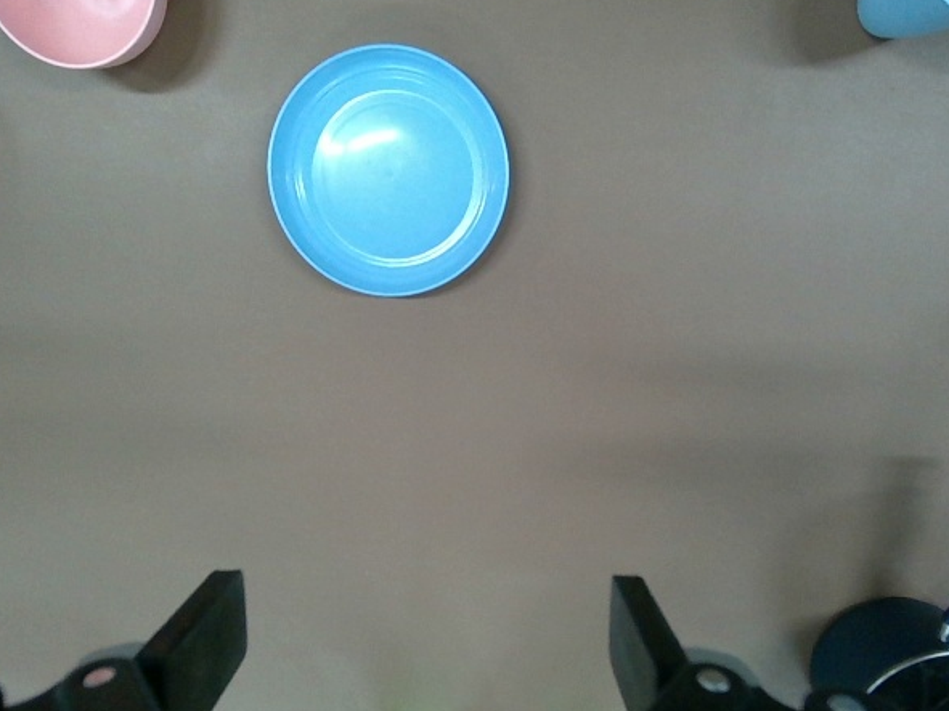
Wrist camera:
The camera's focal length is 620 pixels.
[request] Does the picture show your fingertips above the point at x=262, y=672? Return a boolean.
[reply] True.
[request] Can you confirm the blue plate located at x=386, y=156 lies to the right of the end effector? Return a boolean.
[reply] false
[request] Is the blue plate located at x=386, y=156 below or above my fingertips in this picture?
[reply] The blue plate located at x=386, y=156 appears above the fingertips in the picture.
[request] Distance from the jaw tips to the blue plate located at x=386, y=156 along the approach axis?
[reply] The gripper's remaining advance to be level with the blue plate located at x=386, y=156 is 37.9 centimetres.
